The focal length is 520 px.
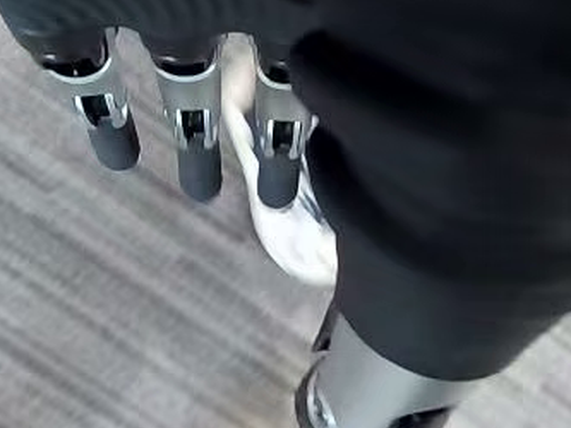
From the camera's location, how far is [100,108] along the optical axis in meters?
0.164

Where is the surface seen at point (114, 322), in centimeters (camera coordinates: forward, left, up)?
(56.0, 19.0, -12.2)

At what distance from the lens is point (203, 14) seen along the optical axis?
8.5 cm

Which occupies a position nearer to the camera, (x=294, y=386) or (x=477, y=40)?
(x=477, y=40)

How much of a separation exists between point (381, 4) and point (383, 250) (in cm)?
3.9

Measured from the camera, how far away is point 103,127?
0.176 metres

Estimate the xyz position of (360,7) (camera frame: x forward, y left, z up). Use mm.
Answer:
(58, -8, 22)

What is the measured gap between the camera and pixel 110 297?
56.5 centimetres

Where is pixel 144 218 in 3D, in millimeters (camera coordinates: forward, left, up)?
(597, 164, -6)

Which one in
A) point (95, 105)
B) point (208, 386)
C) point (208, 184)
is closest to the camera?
point (95, 105)

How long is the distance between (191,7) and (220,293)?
1.747ft

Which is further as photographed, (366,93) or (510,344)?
(510,344)

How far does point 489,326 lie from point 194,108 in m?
0.115

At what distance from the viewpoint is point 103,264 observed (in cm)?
57.2

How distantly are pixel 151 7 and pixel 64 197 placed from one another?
0.544 m

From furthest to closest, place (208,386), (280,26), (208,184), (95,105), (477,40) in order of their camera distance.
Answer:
1. (208,386)
2. (208,184)
3. (95,105)
4. (280,26)
5. (477,40)

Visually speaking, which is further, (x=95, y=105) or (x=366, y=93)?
(x=95, y=105)

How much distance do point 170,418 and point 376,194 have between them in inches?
21.39

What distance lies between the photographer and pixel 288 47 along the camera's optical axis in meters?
0.077

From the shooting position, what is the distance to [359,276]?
3.74 inches

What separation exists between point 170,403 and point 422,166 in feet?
1.808

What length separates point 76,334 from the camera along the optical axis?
1.796 feet

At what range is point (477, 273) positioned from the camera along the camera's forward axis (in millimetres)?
78
